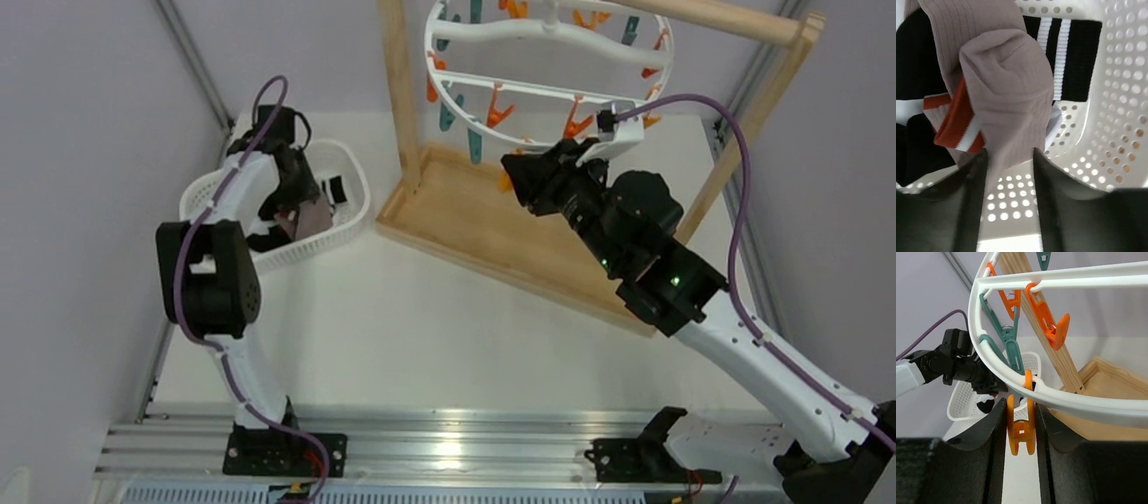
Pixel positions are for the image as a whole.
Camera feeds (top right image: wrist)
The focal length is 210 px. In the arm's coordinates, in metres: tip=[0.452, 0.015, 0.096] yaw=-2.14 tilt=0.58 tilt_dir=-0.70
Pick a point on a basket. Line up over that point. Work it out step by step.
Basket: at (1115, 131)
Going straight down, the gripper lands at: (1007, 141)
Gap right in the image ≈ 0.108 m
Gap up in the image ≈ -0.003 m
Image right, in the arm's axes = (cos(yaw), sin(yaw)) = (cos(-2.14), sin(-2.14)) = (-0.539, -0.842)
Image up, in the arm's axes = (-sin(yaw), cos(yaw)) = (0.842, -0.539)
Move = gap right · image right + gap up · image up = 0.108 · (-0.539, -0.842) + (-0.003) · (0.842, -0.539) = (-0.061, -0.089) m
Goal = tip + move = (0.452, 0.015) + (-0.061, -0.089) = (0.391, -0.074) m
Distance to move = √((-0.061)² + (-0.089)²) = 0.108 m
Already lined up (within 0.02 m)? 0.108 ≥ 0.02, so no
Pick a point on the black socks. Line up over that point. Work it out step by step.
Black socks: at (910, 68)
Going straight down, the gripper lands at: (1007, 141)
Gap right in the image ≈ -0.076 m
Gap up in the image ≈ 0.058 m
Image right, in the arm's axes = (cos(yaw), sin(yaw)) = (cos(-2.14), sin(-2.14)) = (-0.539, -0.842)
Image up, in the arm's axes = (-sin(yaw), cos(yaw)) = (0.842, -0.539)
Move = gap right · image right + gap up · image up = -0.076 · (-0.539, -0.842) + 0.058 · (0.842, -0.539) = (0.090, 0.033) m
Goal = tip + move = (0.452, 0.015) + (0.090, 0.033) = (0.542, 0.048) m
Distance to move = √(0.090² + 0.033²) = 0.096 m
Already lined up (within 0.02 m)? 0.096 ≥ 0.02, so no
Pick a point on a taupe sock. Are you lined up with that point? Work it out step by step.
Taupe sock: at (1004, 79)
Going straight down, the gripper lands at: (1007, 141)
Gap right in the image ≈ -0.001 m
Gap up in the image ≈ 0.050 m
Image right, in the arm's axes = (cos(yaw), sin(yaw)) = (cos(-2.14), sin(-2.14)) = (-0.539, -0.842)
Image up, in the arm's axes = (-sin(yaw), cos(yaw)) = (0.842, -0.539)
Move = gap right · image right + gap up · image up = -0.001 · (-0.539, -0.842) + 0.050 · (0.842, -0.539) = (0.043, -0.026) m
Goal = tip + move = (0.452, 0.015) + (0.043, -0.026) = (0.495, -0.011) m
Distance to move = √(0.043² + (-0.026)²) = 0.050 m
Lined up (within 0.02 m)? 0.050 ≥ 0.02, so no
